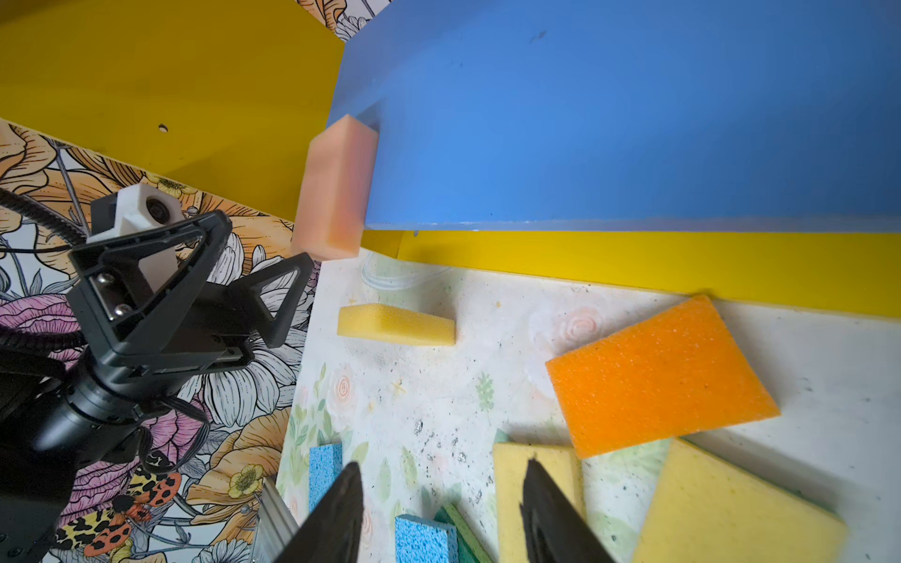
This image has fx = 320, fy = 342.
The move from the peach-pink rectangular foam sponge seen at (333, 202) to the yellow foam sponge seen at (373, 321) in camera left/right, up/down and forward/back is 2.3 cm right, 8.9 cm down and 3.9 cm forward.
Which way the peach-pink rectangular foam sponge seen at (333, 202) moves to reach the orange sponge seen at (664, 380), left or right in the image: right.
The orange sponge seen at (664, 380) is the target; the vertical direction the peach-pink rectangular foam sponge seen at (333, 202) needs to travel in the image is down.
